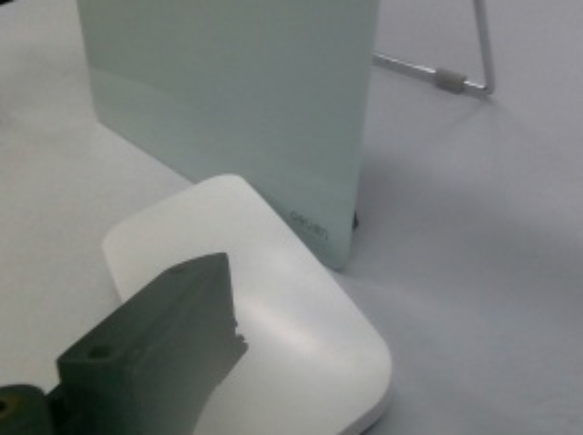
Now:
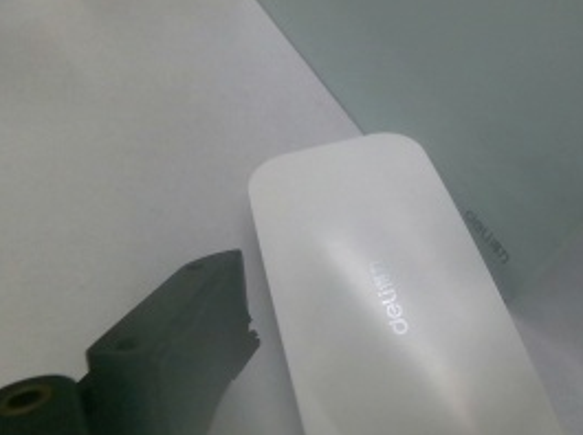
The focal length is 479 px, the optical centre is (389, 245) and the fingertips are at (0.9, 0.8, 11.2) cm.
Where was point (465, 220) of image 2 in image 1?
[287, 220]
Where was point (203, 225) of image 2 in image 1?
[80, 298]
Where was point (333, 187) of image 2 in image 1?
[172, 225]
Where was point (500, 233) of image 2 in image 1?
[316, 218]
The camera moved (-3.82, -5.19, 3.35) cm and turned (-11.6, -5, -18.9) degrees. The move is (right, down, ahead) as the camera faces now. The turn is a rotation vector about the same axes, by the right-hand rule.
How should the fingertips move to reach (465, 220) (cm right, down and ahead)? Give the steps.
Same point in image 1: (287, 220)
Lens distortion: small
With the camera's turn undone = (287, 220) rotated by (11.6, 5, 18.9) degrees = (356, 97)
Parallax in y = 97 − 220 = -123 px
Pixels from centre = 97 − 245 = -148 px
Depth = (focal length × move down − pixels from centre × move ahead) ÷ parallax = (479 × (-5.19) − (-148) × 3.35) ÷ (-123) = (-2486.01 − (-495.8)) ÷ (-123) = -1990.21 ÷ (-123) = 16.2 cm
Right of the camera = (x − centre x) × depth ÷ focal length = (465 − 389) × 16.2 ÷ 479 = 2.6 cm
Down from the camera = (y − centre y) × depth ÷ focal length = (220 − 245) × 16.2 ÷ 479 = -0.8 cm
Offset = (right, down, depth) − fingertips = (2.6, -0.8, 16.2) − (0.9, 0.8, 11.2) = (1.7, -1.6, 5.0) cm
Between the fingers? no
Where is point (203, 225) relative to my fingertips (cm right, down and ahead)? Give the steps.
Same point in image 1: (80, 298)
Lens distortion: small
With the camera's turn undone = (80, 298) rotated by (11.6, 5, 18.9) degrees = (146, 109)
Parallax in y = 109 − 225 = -116 px
Pixels from centre = 109 − 245 = -136 px
Depth = (focal length × move down − pixels from centre × move ahead) ÷ parallax = (479 × (-5.19) − (-136) × 3.35) ÷ (-116) = (-2486.01 − (-455.6)) ÷ (-116) = -2030.41 ÷ (-116) = 17.5 cm
Right of the camera = (x − centre x) × depth ÷ focal length = (203 − 389) × 17.5 ÷ 479 = -6.8 cm
Down from the camera = (y − centre y) × depth ÷ focal length = (225 − 245) × 17.5 ÷ 479 = -0.7 cm
Offset = (right, down, depth) − fingertips = (-6.8, -0.7, 17.5) − (0.9, 0.8, 11.2) = (-7.7, -1.5, 6.3) cm
Between the fingers? no
